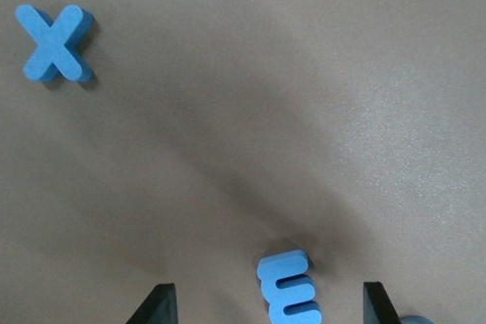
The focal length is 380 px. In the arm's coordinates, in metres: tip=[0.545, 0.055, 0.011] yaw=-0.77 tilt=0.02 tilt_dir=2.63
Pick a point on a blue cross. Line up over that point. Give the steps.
Blue cross: at (56, 37)
Where the gripper would land: (271, 286)
Error right in the picture ≈ -0.090 m
Error up in the picture ≈ 0.112 m
Picture right, in the arm's axes = (cos(yaw), sin(yaw)) = (cos(-0.77), sin(-0.77)) = (0.718, -0.696)
Picture up, in the arm's axes = (-sin(yaw), cos(yaw)) = (0.696, 0.718)
Move = error right × picture right + error up × picture up = -0.090 × (0.718, -0.696) + 0.112 × (0.696, 0.718) = (0.013, 0.143) m
New position = tip + move = (0.545, 0.055) + (0.013, 0.143) = (0.558, 0.198) m
Distance to move = √(0.013² + 0.143²) = 0.144 m
Lined up to begin with (within 0.02 m)? 0.144 ≥ 0.02, so no
